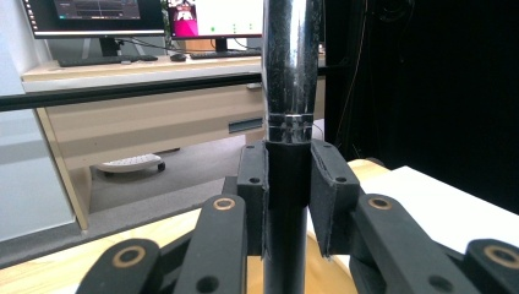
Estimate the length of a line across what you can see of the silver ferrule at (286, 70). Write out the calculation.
Real size ~ 1.9 cm
Edges: (262, 70), (316, 72)
Apparent size = sqrt((316 - 262)**2 + (72 - 70)**2) = 54 px
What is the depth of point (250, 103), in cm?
147.6
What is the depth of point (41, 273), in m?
0.324
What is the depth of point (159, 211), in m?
1.436
